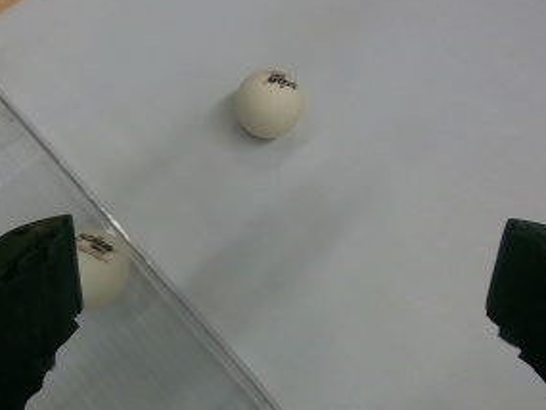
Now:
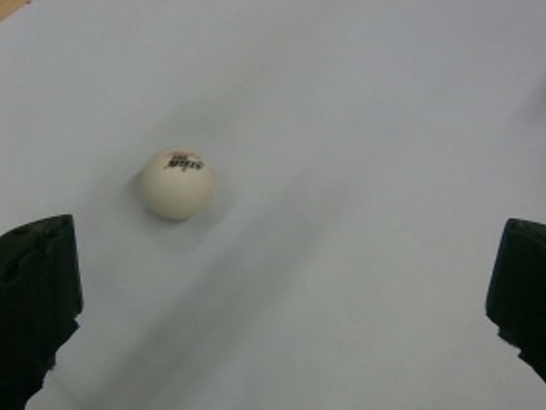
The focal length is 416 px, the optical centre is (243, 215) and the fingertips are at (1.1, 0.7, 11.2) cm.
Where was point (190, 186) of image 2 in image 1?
[283, 106]
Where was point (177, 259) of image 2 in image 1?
[258, 177]
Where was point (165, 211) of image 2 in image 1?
[255, 128]
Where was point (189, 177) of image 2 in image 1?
[284, 95]
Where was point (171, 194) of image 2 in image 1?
[264, 110]
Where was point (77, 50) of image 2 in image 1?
out of view
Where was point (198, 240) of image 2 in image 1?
[279, 163]
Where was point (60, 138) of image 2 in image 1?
[159, 56]
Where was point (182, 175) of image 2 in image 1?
[279, 92]
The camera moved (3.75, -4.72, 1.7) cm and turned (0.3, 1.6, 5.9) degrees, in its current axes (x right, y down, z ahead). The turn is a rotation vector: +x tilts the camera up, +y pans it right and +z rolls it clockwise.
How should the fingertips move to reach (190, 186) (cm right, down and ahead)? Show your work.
Same point in image 1: (283, 106)
Lens distortion: small
Corrected for the turn = (283, 106) rotated by (-0.3, -1.6, -5.9) degrees = (260, 106)
Disparity in y = 106 - 186 = -80 px
Pixels from centre = 106 - 215 = -109 px
Depth = (focal length × move down - pixels from centre × move ahead) / disparity = (416 × (-4.72) - (-109) × 1.7) / (-80) = (-1963.52 - (-185.3)) / (-80) = -1778.22 / (-80) = 22.2 cm
Right of the camera = (x - centre x) × depth / focal length = (190 - 243) × 22.2 / 416 = -2.8 cm
Down from the camera = (y - centre y) × depth / focal length = (186 - 215) × 22.2 / 416 = -1.5 cm
From the fingertips = (right, down, depth) - fingertips = (-2.8, -1.5, 22.2) - (1.1, 0.7, 11.2) = (-3.9, -2.2, 11.0) cm
Would the fingertips close on that exact spot? no
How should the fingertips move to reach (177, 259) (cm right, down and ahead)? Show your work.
Same point in image 1: (258, 177)
Lens distortion: small
Corrected for the turn = (258, 177) rotated by (-0.3, -1.6, -5.9) degrees = (243, 178)
Disparity in y = 178 - 259 = -81 px
Pixels from centre = 178 - 215 = -37 px
Depth = (focal length × move down - pixels from centre × move ahead) / disparity = (416 × (-4.72) - (-37) × 1.7) / (-81) = (-1963.52 - (-62.9)) / (-81) = -1900.62 / (-81) = 23.5 cm
Right of the camera = (x - centre x) × depth / focal length = (177 - 243) × 23.5 / 416 = -3.7 cm
Down from the camera = (y - centre y) × depth / focal length = (259 - 215) × 23.5 / 416 = 2.5 cm
From the fingertips = (right, down, depth) - fingertips = (-3.7, 2.5, 23.5) - (1.1, 0.7, 11.2) = (-4.8, 1.8, 12.3) cm
Would the fingertips close on that exact spot? no
